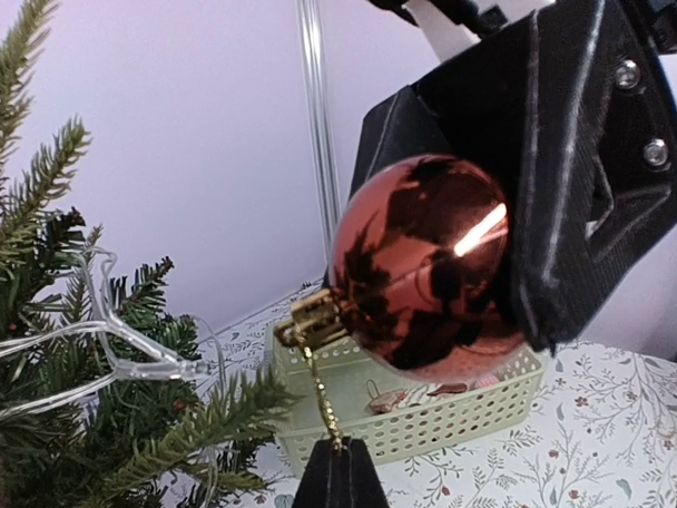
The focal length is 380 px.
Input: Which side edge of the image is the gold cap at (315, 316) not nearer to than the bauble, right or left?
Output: right
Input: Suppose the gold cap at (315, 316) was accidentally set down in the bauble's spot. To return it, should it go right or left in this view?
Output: left
